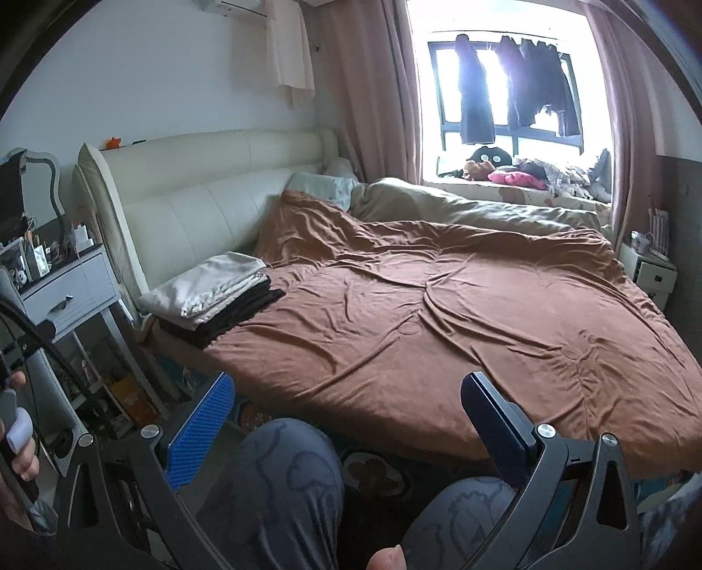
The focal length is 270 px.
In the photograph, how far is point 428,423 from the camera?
32.1 centimetres

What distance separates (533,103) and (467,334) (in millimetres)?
1991

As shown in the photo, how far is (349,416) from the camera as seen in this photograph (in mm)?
358

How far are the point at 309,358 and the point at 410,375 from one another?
0.174 meters

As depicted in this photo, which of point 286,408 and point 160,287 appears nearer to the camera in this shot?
point 286,408

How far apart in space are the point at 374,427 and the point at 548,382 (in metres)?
0.284

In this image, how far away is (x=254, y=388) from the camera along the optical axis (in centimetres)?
42.5

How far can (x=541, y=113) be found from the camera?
1.255m

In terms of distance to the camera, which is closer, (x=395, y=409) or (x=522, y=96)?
(x=395, y=409)

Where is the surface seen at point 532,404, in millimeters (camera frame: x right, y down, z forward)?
(262, 155, 302)

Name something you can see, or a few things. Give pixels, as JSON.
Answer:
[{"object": "window", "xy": [500, 77]}]

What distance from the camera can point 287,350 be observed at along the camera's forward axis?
48.6 centimetres

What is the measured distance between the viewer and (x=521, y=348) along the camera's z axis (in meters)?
0.414

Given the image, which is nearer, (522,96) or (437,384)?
(437,384)

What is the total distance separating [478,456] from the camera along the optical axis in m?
0.270

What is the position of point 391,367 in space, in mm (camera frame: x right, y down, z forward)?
(66, 113, 424)

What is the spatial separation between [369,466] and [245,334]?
1.177 feet

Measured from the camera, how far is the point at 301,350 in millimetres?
483
